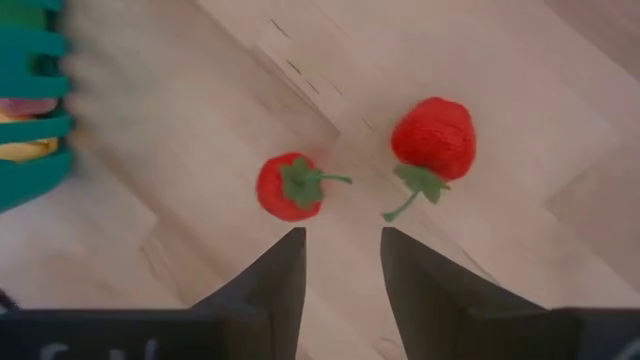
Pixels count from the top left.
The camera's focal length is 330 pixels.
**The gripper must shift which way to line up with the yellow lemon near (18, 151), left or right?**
Left.

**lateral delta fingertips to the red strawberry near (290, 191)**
Left by 2.4 centimetres.

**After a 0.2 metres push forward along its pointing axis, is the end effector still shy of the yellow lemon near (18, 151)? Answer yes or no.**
No.

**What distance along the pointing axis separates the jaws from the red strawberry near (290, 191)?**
5.9 centimetres.

